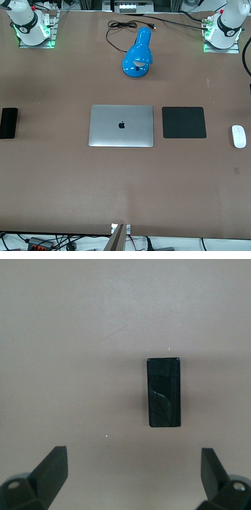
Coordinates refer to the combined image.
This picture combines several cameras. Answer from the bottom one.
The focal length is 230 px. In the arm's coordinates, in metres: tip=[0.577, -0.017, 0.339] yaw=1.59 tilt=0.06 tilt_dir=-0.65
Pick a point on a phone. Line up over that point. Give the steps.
Phone: at (164, 393)
Spot straight below the gripper: (150, 372)
Offset right in the picture ≈ 0.030 m
Offset up in the picture ≈ -0.047 m
Picture right, in the arm's axes = (cos(yaw), sin(yaw)) = (cos(1.59), sin(1.59)) = (-0.019, 1.000)
Picture up, in the arm's axes = (-sin(yaw), cos(yaw)) = (-1.000, -0.019)
Move = offset right × picture right + offset up × picture up = 0.030 × (-0.019, 1.000) + (-0.047) × (-1.000, -0.019) = (0.046, 0.031) m
Target = tip + move = (0.577, -0.017) + (0.046, 0.031) = (0.623, 0.014) m
Length of the move = √(0.046² + 0.031²) = 0.055 m
Lined up to begin with (within 0.02 m)? 0.055 ≥ 0.02, so no
